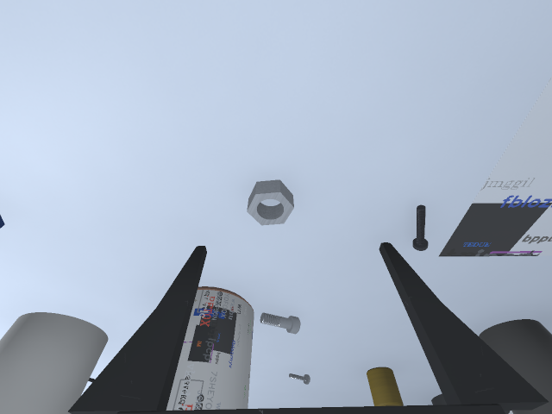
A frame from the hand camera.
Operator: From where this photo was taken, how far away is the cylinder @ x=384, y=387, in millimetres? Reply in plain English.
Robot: Measured from the camera, the cylinder @ x=384, y=387 is 261 millimetres away.
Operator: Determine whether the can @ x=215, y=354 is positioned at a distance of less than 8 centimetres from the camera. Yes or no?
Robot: No
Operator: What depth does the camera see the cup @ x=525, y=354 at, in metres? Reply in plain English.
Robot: The camera sees the cup @ x=525, y=354 at a depth of 0.188 metres.
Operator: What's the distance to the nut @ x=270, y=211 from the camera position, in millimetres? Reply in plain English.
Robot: Measured from the camera, the nut @ x=270, y=211 is 124 millimetres away.
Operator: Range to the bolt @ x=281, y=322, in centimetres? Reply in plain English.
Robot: The depth of the bolt @ x=281, y=322 is 19.1 centimetres.
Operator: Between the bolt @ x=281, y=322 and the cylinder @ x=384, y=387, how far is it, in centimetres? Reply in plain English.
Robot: The bolt @ x=281, y=322 lies at a distance from the cylinder @ x=384, y=387 of about 16.3 centimetres.
